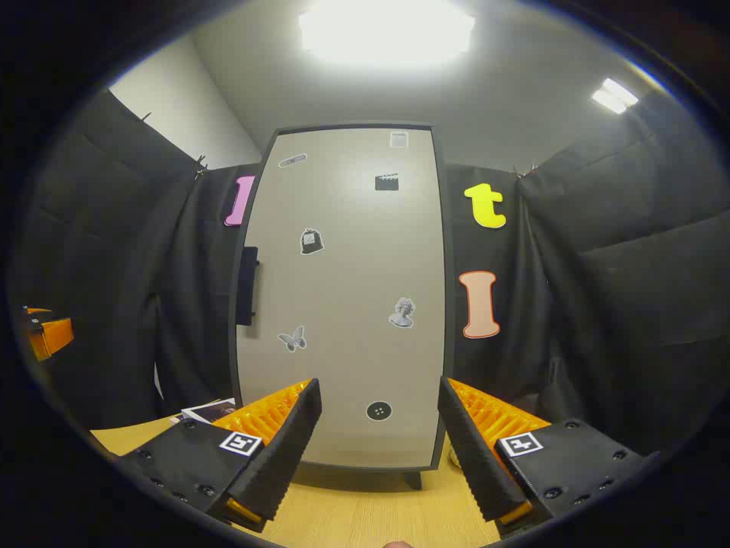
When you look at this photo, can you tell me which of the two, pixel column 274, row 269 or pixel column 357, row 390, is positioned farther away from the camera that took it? Pixel column 274, row 269.
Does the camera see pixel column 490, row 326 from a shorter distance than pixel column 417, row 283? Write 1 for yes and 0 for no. 0
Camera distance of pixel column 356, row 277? 0.385 m.
